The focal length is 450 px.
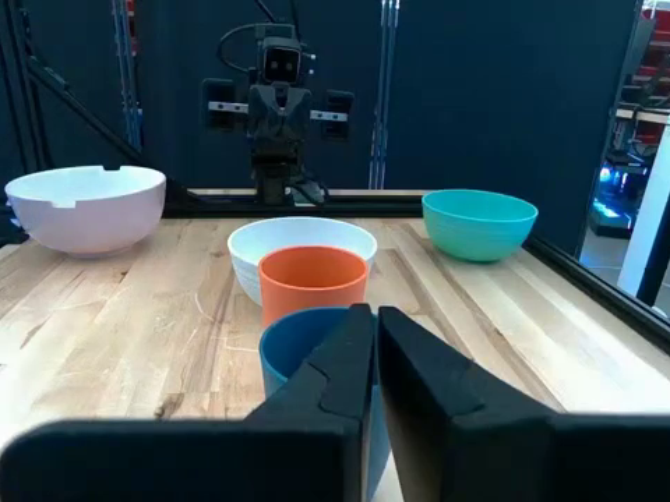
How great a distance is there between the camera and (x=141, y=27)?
1.477 metres

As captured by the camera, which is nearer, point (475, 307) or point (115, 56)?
point (475, 307)

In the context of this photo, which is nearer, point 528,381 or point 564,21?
point 528,381

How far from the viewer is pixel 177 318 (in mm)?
448

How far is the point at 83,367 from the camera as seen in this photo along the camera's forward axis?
1.220ft

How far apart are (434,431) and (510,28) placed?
5.642ft

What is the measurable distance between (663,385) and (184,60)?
1572mm

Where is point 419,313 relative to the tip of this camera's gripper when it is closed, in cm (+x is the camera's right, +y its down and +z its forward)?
(7.9, 4.7, 36.9)

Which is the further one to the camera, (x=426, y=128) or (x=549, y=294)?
(x=426, y=128)

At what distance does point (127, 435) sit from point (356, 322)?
63 millimetres

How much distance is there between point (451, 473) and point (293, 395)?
0.024 m

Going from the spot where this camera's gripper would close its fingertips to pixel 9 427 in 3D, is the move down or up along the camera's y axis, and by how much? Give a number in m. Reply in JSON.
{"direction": "down", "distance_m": 0.104}

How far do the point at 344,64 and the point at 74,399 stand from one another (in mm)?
1425

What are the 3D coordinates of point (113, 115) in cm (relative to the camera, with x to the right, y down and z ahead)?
(-77.1, -47.4, 156.2)

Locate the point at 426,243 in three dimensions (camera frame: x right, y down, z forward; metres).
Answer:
(0.133, -0.011, 0.662)

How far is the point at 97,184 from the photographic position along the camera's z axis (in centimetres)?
64.9

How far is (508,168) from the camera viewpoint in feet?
5.443

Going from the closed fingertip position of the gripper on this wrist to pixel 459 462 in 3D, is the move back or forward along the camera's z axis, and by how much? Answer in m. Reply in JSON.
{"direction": "back", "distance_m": 0.052}

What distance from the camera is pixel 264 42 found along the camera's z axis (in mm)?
557

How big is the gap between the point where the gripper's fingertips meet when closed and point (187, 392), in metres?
0.284

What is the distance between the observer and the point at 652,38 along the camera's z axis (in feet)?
10.491

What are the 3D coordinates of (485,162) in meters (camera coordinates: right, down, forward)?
(0.546, -0.322, 1.651)

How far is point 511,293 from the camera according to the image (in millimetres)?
529

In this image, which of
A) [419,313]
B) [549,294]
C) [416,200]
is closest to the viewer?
[419,313]

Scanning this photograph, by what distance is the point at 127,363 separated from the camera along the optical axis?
0.378m

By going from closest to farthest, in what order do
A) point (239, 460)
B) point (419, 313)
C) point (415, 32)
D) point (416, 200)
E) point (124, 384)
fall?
point (239, 460), point (124, 384), point (419, 313), point (416, 200), point (415, 32)

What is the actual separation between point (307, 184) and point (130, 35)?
108.8 centimetres
